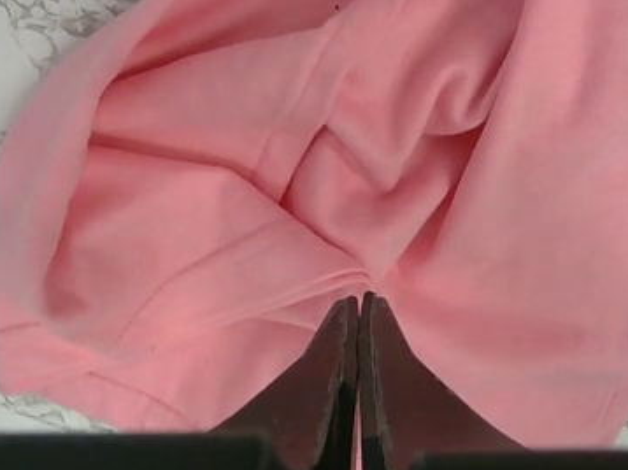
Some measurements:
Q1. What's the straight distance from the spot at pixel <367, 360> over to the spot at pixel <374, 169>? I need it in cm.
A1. ~10.9 cm

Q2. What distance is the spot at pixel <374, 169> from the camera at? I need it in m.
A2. Approximately 0.208 m.

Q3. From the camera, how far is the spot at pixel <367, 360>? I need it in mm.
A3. Maybe 106 mm.

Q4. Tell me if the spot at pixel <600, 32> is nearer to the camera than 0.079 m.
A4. no

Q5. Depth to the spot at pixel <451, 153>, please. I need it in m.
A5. The spot at pixel <451, 153> sits about 0.209 m away.

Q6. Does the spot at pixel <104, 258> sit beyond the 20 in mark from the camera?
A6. no

